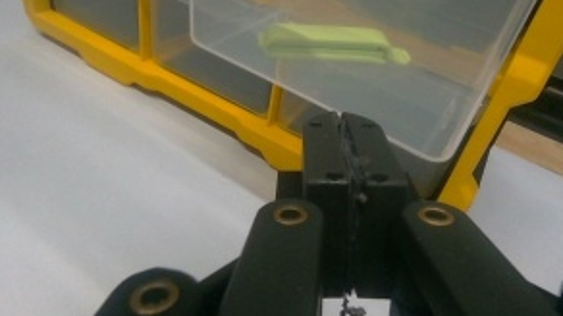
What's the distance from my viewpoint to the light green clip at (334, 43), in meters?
~0.141m
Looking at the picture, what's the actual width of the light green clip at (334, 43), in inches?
~0.5in
